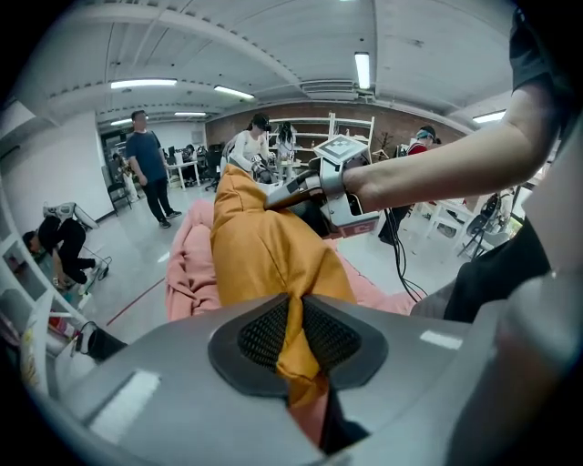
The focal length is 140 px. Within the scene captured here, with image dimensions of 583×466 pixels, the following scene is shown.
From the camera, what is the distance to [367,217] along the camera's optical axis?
5.92 inches

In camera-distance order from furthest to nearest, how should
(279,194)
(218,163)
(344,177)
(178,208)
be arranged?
1. (218,163)
2. (178,208)
3. (279,194)
4. (344,177)

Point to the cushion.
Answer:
[260, 247]

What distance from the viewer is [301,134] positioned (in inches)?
132.79

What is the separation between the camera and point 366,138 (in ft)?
9.244

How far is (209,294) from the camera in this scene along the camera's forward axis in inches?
7.02

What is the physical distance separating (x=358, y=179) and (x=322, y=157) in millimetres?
62

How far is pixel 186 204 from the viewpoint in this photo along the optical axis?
7.939 ft

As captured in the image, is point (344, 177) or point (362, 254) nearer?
point (344, 177)

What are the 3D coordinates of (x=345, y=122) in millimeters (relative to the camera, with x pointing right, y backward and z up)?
(1324, -2875, 2734)

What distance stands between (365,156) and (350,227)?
11.2cm

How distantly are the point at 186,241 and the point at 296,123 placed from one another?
4.629m

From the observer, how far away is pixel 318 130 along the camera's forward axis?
346.1 centimetres

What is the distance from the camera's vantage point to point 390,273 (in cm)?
130.7

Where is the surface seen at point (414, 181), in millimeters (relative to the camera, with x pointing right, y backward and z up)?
(143, -128, 57)

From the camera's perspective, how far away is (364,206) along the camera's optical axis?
16.7cm

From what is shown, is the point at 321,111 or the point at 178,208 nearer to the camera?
the point at 178,208

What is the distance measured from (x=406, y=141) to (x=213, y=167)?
487.2 centimetres
